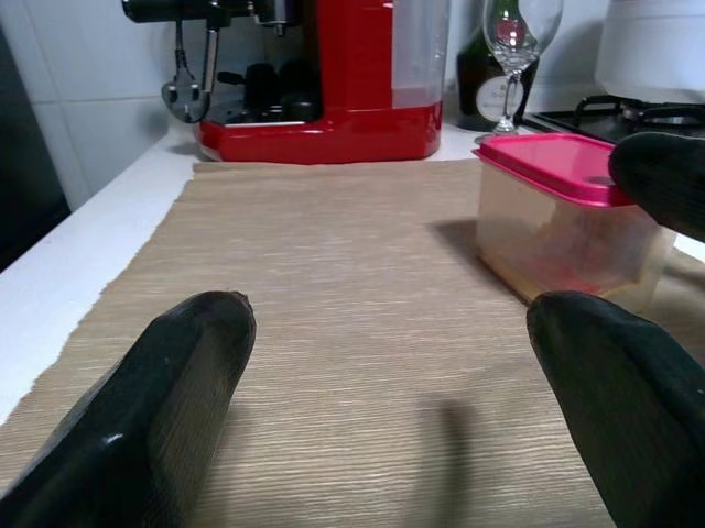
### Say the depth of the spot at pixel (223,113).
Estimated at 19.8 in.

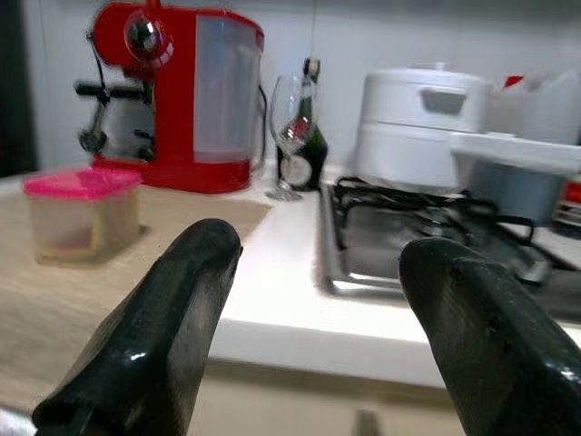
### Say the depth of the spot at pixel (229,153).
Estimated at 24.2 in.

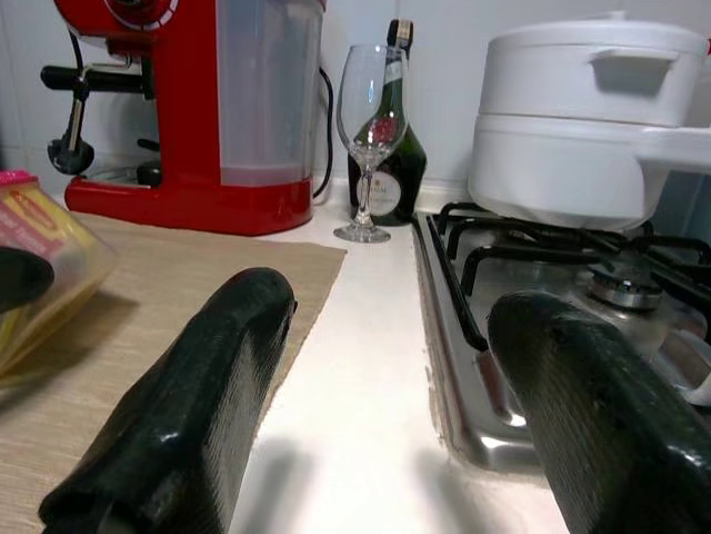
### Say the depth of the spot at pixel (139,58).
Estimated at 18.7 in.

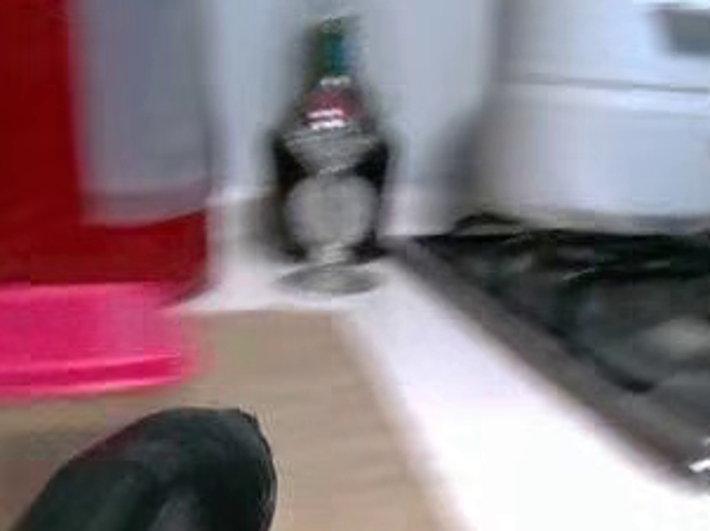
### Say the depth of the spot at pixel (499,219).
Estimated at 28.0 in.

